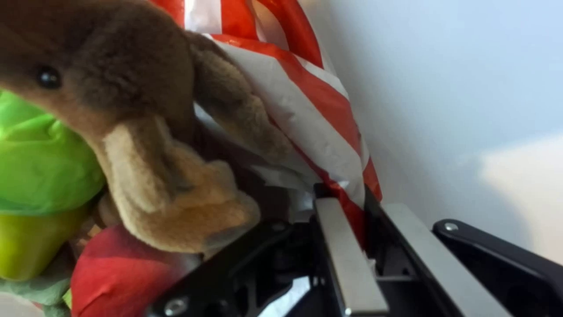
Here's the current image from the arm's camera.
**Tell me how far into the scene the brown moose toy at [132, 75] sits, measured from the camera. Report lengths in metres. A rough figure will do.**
0.09

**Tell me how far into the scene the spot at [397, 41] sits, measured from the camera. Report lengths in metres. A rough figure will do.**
0.17

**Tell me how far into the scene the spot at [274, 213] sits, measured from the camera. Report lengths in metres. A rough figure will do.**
0.15

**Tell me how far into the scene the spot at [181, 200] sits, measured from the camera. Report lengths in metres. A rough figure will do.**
0.10

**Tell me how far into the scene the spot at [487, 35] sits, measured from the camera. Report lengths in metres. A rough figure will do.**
0.16

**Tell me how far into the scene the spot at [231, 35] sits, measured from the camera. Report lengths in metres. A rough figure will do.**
0.14

